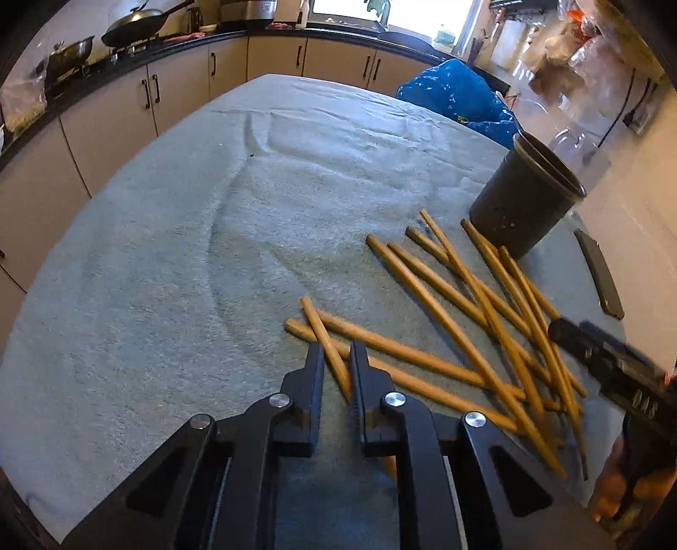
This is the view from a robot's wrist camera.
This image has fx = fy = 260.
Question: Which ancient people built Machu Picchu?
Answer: The Inca

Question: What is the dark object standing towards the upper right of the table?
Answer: It is a dark, open-topped cup or pot.

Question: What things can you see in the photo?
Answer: Wooden sticks, dark cup, blue plastic bag, phone-like object, pans, cabinets, black grippers

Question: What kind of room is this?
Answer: A kitchen

Question: Tell me how far it is between the spot at pixel (412, 189) and the point located at (169, 254).
Answer: approx. 21.0 centimetres

Question: distance from camera to the point located at (169, 254)?
Answer: approx. 14.4 centimetres

Question: Tell me how far into the scene the spot at pixel (364, 333) sits, measured from the camera.
Answer: approx. 13.8 centimetres

